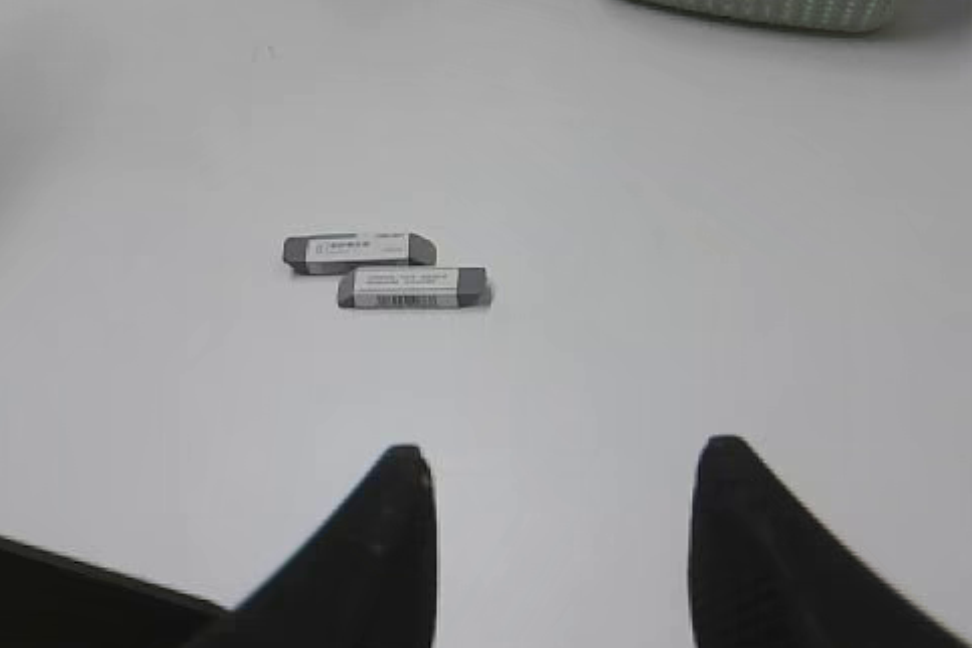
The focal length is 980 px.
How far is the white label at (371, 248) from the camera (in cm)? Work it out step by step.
Real span ≈ 4.3 cm
Edges: (306, 250), (407, 247)
Apparent span = √((407 - 306)² + (250 - 247)²) = 101 px
Depth = focal length × real span / apparent span = 980 × 4.3 / 101 = 41.7 cm
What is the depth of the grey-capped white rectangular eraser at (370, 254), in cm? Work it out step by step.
Real span ≈ 6.4 cm
Edges: (284, 254), (435, 254)
Apparent span = 435 - 284 = 151 px
Depth = focal length × real span / apparent span = 980 × 6.4 / 151 = 41.5 cm
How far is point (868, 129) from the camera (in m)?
0.481
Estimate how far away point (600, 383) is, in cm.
39.6
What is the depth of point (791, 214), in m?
0.449
